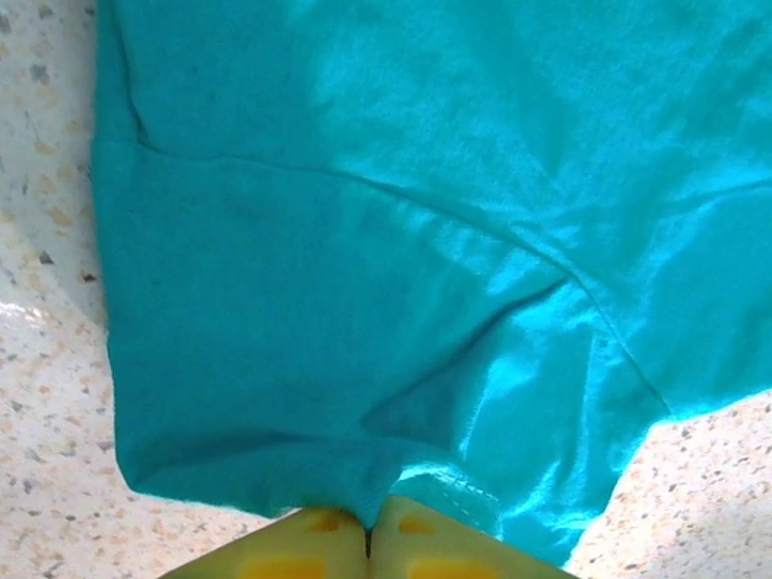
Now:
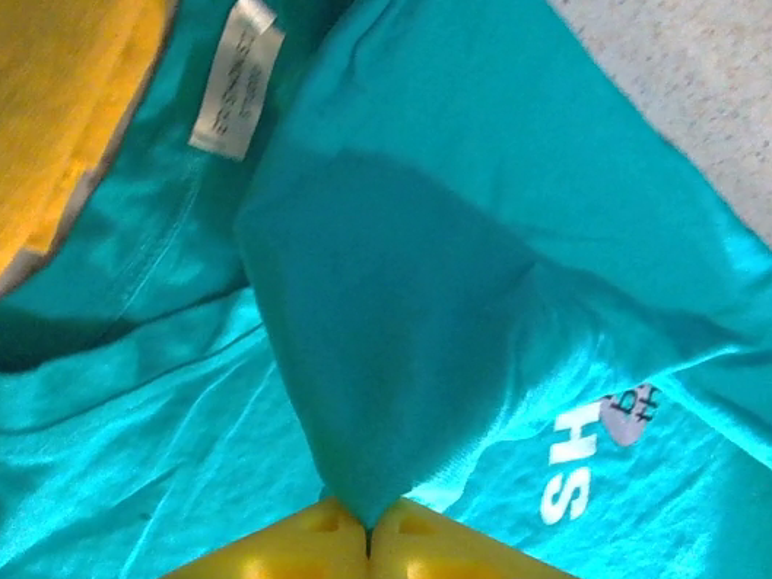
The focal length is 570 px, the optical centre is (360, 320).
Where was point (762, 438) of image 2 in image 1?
out of view
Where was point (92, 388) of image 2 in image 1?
out of view
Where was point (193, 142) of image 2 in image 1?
out of view
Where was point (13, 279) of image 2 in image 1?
out of view
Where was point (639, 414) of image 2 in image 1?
out of view
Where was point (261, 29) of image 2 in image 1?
out of view
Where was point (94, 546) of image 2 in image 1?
out of view
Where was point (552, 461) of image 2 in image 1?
out of view
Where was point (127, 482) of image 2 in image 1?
out of view
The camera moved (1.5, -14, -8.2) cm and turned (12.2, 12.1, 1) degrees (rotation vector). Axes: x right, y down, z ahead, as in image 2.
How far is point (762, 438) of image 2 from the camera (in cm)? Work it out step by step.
In image 1: out of view, so can't triangulate
Depth by eye ≈ 33.3 cm
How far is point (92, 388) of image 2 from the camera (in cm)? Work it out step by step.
In image 1: out of view, so can't triangulate
Depth by eye ≈ 14.8 cm
